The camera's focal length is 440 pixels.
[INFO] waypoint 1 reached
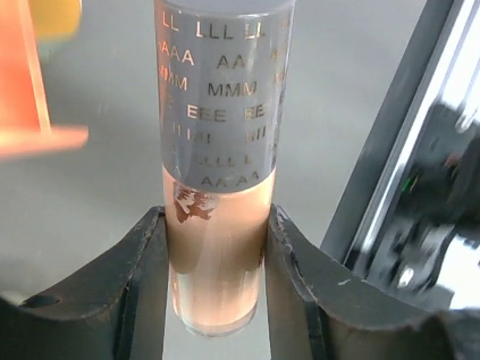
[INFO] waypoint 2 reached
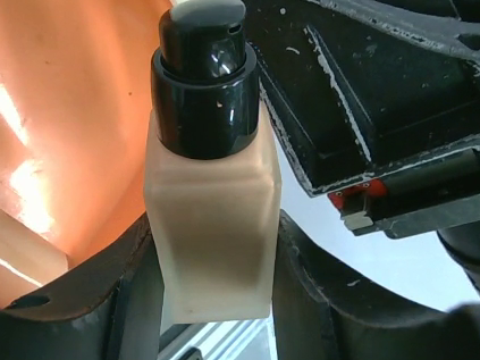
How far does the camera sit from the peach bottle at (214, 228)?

11.0 cm.

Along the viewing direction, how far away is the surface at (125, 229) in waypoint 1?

38.6 cm.

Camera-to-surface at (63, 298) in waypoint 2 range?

7.4 cm.

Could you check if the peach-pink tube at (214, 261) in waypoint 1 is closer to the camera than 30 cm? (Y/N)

Y.

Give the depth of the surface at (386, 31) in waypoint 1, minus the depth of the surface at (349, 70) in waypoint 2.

32.5 cm.

